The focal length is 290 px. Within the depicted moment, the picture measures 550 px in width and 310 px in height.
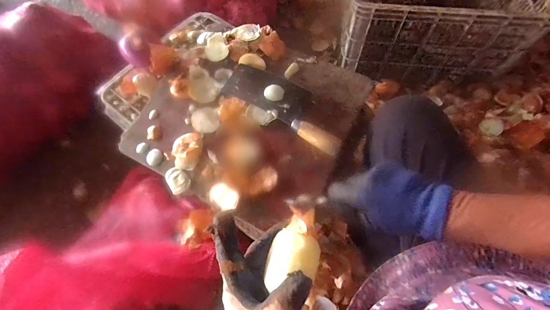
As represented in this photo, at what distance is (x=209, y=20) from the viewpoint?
2.142 feet

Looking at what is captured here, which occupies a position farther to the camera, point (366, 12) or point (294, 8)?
point (294, 8)

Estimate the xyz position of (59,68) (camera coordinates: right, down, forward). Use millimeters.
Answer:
(-594, -237, 794)

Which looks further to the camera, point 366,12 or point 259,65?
point 366,12

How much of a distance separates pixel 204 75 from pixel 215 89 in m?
0.043

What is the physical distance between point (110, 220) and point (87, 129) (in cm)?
35.8

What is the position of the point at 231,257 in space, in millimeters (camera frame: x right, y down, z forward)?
(-44, 104, 293)

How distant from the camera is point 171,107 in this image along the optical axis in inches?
21.80

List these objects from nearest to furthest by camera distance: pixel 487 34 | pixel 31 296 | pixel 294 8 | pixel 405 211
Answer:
1. pixel 405 211
2. pixel 31 296
3. pixel 487 34
4. pixel 294 8

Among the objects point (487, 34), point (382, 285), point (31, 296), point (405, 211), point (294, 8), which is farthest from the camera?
point (294, 8)

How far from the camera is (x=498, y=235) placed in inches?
11.60

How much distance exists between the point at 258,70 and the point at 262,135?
0.136 meters

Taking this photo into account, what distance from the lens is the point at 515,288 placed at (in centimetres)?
22.7

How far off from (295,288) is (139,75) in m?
0.528

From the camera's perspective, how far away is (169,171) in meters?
0.497

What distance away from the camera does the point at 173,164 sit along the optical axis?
0.502 m

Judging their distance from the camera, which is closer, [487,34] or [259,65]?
[259,65]

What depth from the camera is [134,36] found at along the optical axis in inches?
21.93

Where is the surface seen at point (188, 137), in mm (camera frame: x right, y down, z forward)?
(-154, -31, 518)

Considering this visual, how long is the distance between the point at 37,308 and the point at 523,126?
105.3cm

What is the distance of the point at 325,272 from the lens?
0.558 meters

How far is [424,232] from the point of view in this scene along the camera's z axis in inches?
12.74

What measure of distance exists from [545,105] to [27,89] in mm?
1285
